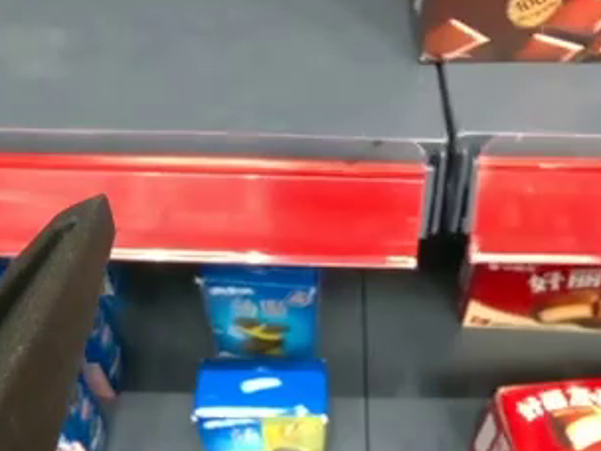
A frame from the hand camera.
**Question:** How much further from the camera does the spot at <317, 216> appear to be than the spot at <44, 394>?
**Answer:** Approx. 145 mm

**Question:** Depth of the spot at <169, 119> from the viewer?
**Answer:** Approx. 239 mm

**Question:** checking depth order, the spot at <471, 323> or the spot at <226, 230> nearer the camera?
**Answer:** The spot at <226, 230>

